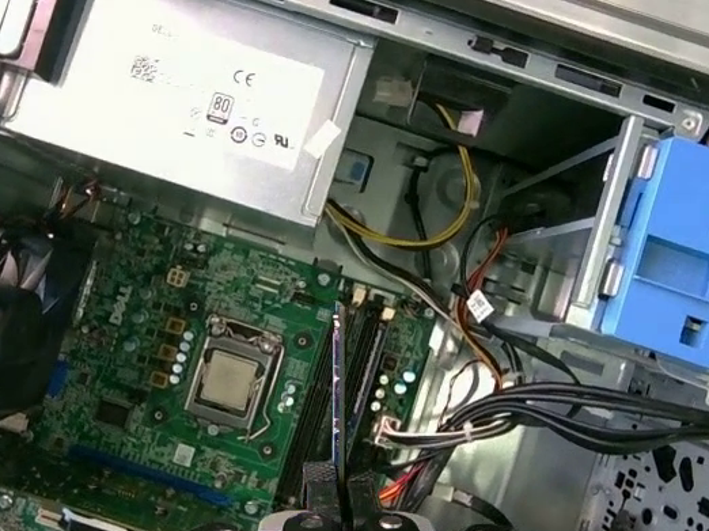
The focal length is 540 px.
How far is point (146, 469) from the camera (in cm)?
34.7
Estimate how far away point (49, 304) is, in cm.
28.7
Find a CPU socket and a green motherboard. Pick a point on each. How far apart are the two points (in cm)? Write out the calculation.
CPU socket: pixel (242, 356), depth ≈ 34.9 cm
Green motherboard: pixel (166, 425), depth ≈ 35.2 cm
Difference across the image ≈ 6.8 cm
Depth difference = 35.2 − 34.9 = 0.3 cm
Straight-line distance = √(difference across the image² + depth difference²) = √(6.8² + 0.3²) = 6.8 cm
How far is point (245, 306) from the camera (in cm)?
35.5
